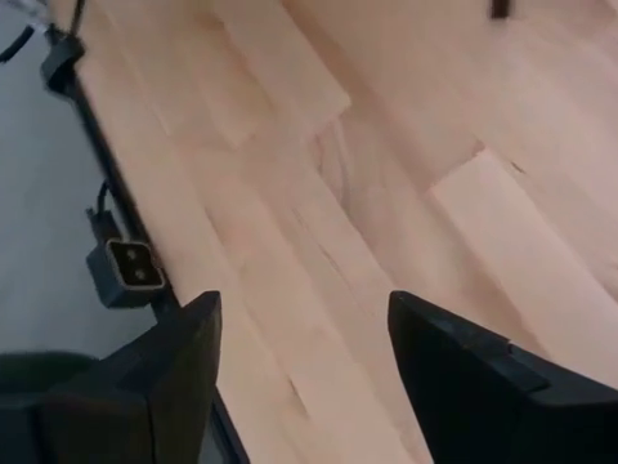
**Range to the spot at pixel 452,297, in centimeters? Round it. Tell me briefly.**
26 centimetres from the camera.

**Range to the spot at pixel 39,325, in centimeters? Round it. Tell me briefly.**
151 centimetres from the camera.

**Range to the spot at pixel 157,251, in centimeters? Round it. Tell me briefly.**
34 centimetres from the camera.

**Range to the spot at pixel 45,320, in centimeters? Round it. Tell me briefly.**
150 centimetres from the camera.

